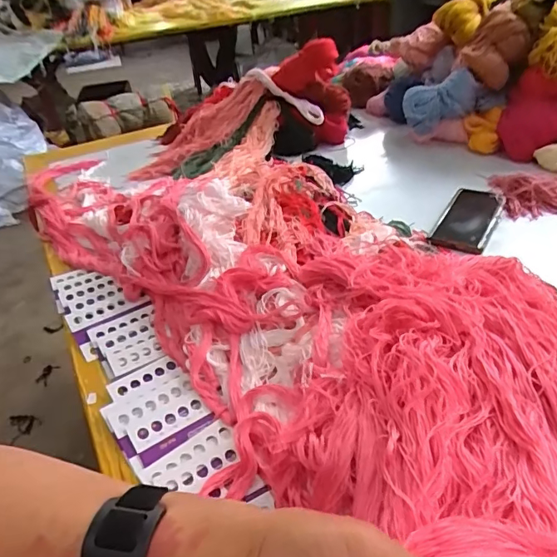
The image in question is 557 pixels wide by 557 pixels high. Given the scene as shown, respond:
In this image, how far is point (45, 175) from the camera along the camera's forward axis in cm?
99.7

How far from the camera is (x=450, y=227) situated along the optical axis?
2.163 feet

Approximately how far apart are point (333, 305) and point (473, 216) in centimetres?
32.8

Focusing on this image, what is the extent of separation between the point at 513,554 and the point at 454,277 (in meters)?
0.292

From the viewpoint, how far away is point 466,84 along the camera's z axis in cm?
85.0

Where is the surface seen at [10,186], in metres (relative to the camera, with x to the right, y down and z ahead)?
(-1.251, -0.428, 2.253)

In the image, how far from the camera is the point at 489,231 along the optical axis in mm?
654

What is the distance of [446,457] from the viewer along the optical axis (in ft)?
1.046

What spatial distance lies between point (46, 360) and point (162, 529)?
1.401m

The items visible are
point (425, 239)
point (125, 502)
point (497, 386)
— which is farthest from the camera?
point (425, 239)

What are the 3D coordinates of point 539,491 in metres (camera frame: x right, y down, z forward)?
(0.159, 0.130, 0.284)

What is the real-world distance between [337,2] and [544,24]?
6.540 feet

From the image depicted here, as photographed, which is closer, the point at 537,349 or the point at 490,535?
the point at 490,535

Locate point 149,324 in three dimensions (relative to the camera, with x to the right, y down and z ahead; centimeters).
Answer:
(-15.2, 5.5, 56.3)

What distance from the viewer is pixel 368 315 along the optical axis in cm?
42.0

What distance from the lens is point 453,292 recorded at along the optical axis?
444 mm

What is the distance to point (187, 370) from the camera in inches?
19.19

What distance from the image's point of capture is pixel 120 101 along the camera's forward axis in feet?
6.443

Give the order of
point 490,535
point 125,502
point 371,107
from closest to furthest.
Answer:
point 490,535
point 125,502
point 371,107

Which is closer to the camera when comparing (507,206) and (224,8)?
(507,206)

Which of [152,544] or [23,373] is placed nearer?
[152,544]

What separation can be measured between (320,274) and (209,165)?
471 millimetres

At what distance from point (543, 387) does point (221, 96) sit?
0.896 m
